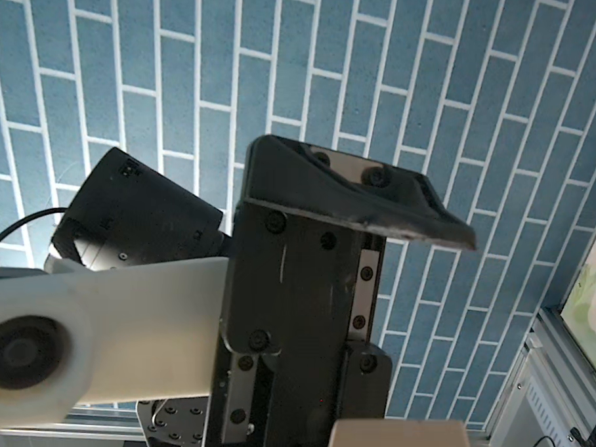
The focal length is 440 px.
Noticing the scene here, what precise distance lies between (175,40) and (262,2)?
3.96 inches

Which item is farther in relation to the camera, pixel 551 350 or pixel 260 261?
pixel 551 350

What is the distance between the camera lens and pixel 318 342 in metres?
0.15

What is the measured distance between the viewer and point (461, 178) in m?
0.56

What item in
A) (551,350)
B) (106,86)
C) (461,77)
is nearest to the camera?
(461,77)

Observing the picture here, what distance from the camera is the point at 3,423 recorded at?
126 mm

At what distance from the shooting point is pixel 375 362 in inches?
5.98

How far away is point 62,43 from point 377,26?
329mm

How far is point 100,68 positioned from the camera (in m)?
0.54

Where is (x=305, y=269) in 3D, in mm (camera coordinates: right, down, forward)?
(4, 14, 146)

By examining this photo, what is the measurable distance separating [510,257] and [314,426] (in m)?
0.55

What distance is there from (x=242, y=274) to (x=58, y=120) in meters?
0.50

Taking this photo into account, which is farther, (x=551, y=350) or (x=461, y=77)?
(x=551, y=350)

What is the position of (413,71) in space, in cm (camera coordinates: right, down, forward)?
(13.8, -16.3, 51.2)

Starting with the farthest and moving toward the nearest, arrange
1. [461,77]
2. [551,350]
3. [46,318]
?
[551,350] > [461,77] > [46,318]

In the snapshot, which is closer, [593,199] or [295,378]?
[295,378]

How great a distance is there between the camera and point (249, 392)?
5.85 inches

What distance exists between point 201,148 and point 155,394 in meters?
0.44

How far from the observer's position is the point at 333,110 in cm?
53.6

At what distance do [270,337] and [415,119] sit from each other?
446 millimetres

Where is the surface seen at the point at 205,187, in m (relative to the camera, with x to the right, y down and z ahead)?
(-0.106, -0.038, 0.584)

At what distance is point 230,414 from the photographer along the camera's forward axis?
150 mm

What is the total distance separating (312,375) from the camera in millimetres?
149
